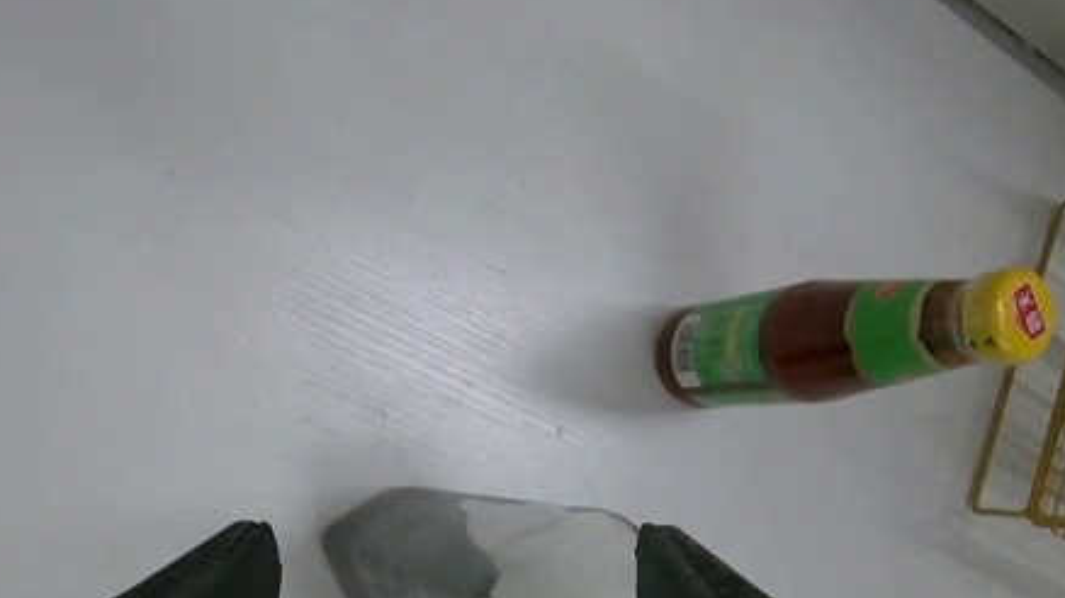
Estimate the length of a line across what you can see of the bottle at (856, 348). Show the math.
True size ≈ 4.3 cm
Edge pixels: (852, 282), (859, 391)
Size in the image = √((859 - 852)² + (391 - 282)²) = 109 px
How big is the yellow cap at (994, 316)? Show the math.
True size ≈ 3.3 cm
Edge pixels: (961, 316), (1054, 316)
Size in the image = 1054 - 961 = 93 px
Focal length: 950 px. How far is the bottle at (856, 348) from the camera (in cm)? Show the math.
Distance from the camera = focal length × true size / size in the image = 950 × 4.3 / 109 = 37.5 cm
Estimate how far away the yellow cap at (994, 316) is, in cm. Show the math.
Distance from the camera = focal length × true size / size in the image = 950 × 3.3 / 93 = 33.7 cm
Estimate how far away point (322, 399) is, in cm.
41.1
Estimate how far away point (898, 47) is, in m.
0.547
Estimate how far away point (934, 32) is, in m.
0.559
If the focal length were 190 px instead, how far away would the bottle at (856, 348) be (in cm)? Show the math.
Distance from the camera = focal length × true size / size in the image = 190 × 4.3 / 109 = 7.5 cm
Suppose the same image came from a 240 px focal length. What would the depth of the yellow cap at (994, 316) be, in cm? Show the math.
Distance from the camera = focal length × true size / size in the image = 240 × 3.3 / 93 = 8.5 cm
